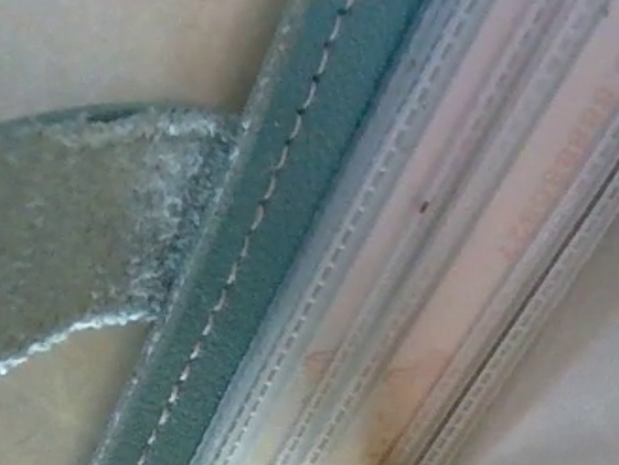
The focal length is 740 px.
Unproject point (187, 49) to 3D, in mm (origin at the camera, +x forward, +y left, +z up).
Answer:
(62, 10, 15)

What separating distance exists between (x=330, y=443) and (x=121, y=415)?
0.085 ft

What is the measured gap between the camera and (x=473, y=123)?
76 millimetres

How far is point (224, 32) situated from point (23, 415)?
0.042 m

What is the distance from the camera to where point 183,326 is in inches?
3.00

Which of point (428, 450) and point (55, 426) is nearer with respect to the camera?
point (55, 426)

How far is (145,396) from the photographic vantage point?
3.10 inches

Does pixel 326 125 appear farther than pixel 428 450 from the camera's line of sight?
No

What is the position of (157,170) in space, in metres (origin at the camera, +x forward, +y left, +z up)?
(0.067, 0.013, 0.005)

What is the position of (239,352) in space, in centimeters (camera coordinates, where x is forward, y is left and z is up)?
(8.0, 0.7, -1.3)

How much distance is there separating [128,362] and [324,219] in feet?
0.080

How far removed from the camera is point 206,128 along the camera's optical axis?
6.7 centimetres

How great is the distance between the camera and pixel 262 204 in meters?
0.072

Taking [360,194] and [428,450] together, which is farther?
[428,450]

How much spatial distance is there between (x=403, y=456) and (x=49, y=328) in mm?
49

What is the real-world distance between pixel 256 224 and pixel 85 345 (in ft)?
0.066

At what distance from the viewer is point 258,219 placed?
7.3 centimetres

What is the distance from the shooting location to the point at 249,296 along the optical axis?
7.7cm

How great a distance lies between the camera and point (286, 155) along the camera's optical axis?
71 millimetres

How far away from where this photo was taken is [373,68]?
0.228 ft
